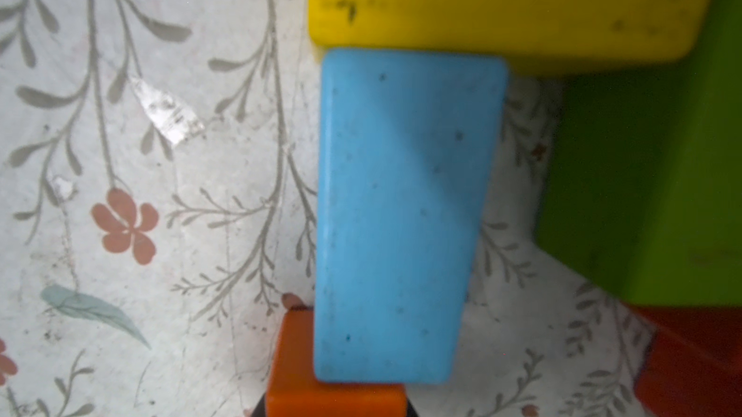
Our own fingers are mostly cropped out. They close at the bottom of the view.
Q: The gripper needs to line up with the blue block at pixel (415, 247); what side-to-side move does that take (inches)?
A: Looks like 0.5 in to the right.
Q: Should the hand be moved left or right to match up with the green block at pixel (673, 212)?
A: Right!
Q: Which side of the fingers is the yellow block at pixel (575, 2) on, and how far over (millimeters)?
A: About 33 mm to the right, I think.
